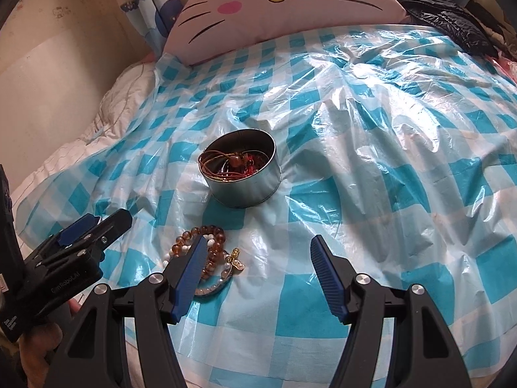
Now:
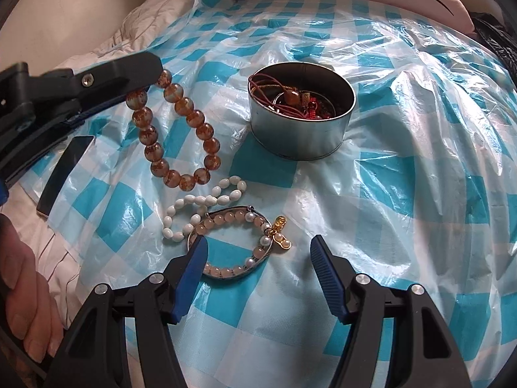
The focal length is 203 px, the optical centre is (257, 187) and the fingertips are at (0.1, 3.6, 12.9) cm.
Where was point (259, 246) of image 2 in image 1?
[224, 269]
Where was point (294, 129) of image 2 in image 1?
[236, 188]
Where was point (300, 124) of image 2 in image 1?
[239, 183]
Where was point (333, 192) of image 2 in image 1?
[270, 224]
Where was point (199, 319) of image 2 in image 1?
[194, 326]
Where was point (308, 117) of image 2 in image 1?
[246, 174]
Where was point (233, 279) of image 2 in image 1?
[211, 294]
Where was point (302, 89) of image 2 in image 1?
[243, 151]
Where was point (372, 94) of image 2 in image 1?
[297, 135]
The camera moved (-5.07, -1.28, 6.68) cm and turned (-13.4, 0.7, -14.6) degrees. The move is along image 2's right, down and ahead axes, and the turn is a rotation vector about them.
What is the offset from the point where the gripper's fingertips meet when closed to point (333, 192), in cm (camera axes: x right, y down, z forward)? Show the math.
Match in image 1: (270, 224)
Lens distortion: small
With the camera's turn undone = (270, 224) rotated by (13.4, -0.7, 14.6) degrees = (264, 178)
Disparity in x = 264 − 333 = -69 px
Pixels from centre = 264 − 257 = 7 px
Depth = (focal length × move right − pixels from centre × move ahead) / disparity = (203 × (-5.07) − 7 × 6.68) / (-69) = (-1029.21 − 46.76) / (-69) = -1075.97 / (-69) = 15.6 cm
Right of the camera ≈ 6.2 cm
Down from the camera ≈ 0.4 cm
Offset = (right, down, depth) − fingertips = (6.2, 0.4, 15.6) − (0.1, 3.6, 12.9) = (6.1, -3.2, 2.7) cm
Between the fingers? no
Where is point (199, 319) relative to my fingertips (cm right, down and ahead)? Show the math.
Match in image 1: (194, 326)
Lens distortion: too large to triangulate
Estimated depth ≈ 11.0 cm
Right of the camera ≈ -3.8 cm
Down from the camera ≈ 8.7 cm
Offset = (right, down, depth) − fingertips = (-3.8, 8.7, 11.0) − (0.1, 3.6, 12.9) = (-3.9, 5.1, -1.9) cm
Between the fingers? no
